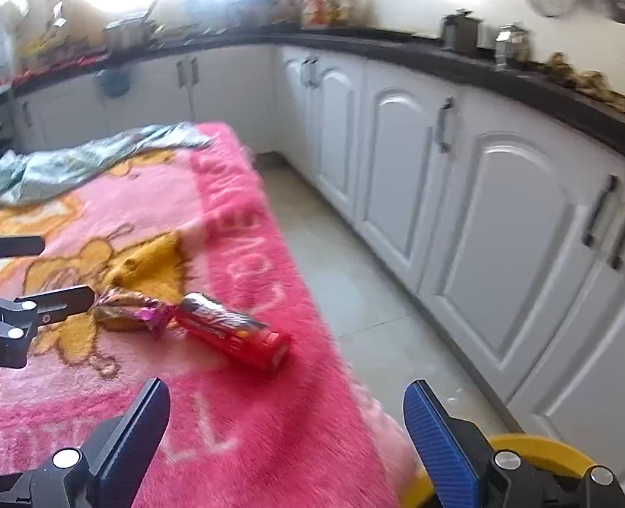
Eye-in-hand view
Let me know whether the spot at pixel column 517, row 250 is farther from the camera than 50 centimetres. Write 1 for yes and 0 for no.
1
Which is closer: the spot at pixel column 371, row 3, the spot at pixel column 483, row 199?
spot at pixel column 483, row 199
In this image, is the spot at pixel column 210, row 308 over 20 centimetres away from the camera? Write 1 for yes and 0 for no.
1
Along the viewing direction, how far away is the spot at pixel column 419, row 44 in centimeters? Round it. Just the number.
121
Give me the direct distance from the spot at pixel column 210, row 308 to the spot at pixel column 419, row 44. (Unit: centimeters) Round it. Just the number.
138
